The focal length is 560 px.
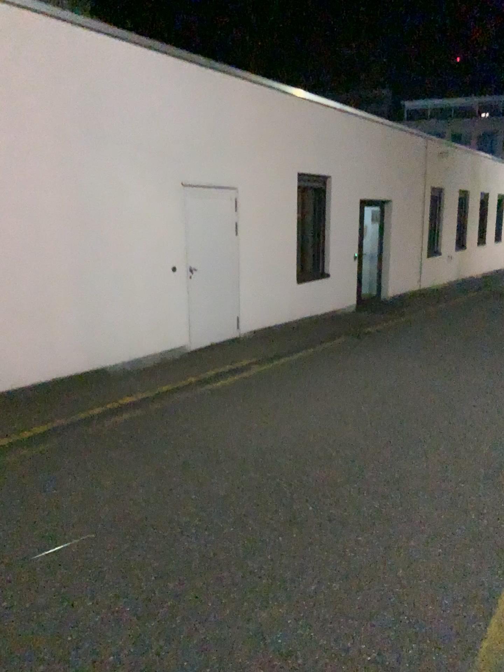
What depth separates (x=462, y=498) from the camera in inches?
128

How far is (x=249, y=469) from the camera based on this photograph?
367 centimetres

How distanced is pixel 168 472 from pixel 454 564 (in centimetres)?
182

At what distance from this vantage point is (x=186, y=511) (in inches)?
123

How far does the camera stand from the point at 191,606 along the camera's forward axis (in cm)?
233

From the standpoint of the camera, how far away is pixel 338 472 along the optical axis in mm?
3627

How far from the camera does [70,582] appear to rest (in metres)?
2.50

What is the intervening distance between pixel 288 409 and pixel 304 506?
1.73 m

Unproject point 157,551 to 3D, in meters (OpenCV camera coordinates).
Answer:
(-0.46, 1.09, 2.74)

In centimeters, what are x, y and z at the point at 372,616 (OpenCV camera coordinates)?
(49, 116, 226)

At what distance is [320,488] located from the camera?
3.40 m

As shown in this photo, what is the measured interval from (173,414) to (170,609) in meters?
2.54

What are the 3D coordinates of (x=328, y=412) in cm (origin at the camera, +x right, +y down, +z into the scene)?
(66, 71, 480)

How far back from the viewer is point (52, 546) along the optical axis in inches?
110

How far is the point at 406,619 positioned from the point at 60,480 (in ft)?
7.44

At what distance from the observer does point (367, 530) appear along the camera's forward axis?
2914 millimetres
